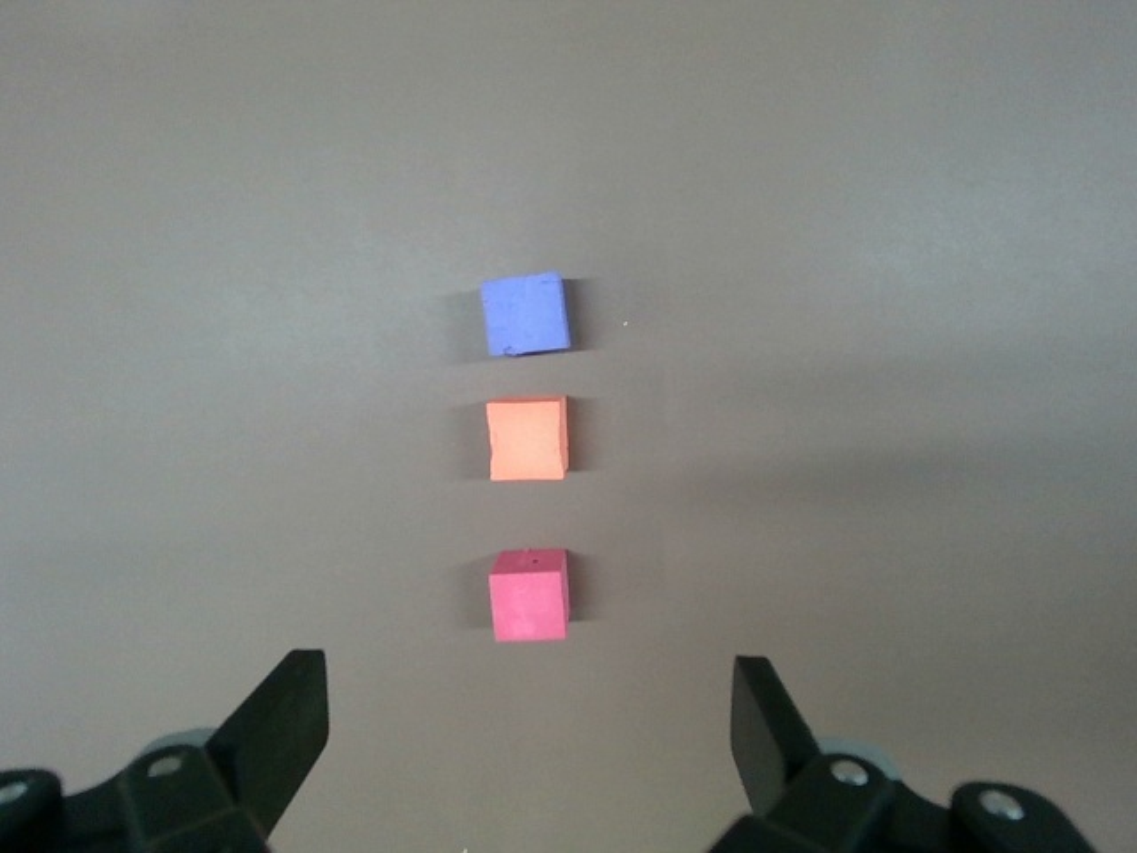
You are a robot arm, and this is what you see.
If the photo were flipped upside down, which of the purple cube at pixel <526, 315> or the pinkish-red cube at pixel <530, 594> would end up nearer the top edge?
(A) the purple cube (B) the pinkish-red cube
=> (B) the pinkish-red cube
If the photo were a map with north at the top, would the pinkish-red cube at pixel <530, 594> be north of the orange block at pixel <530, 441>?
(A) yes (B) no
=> (B) no
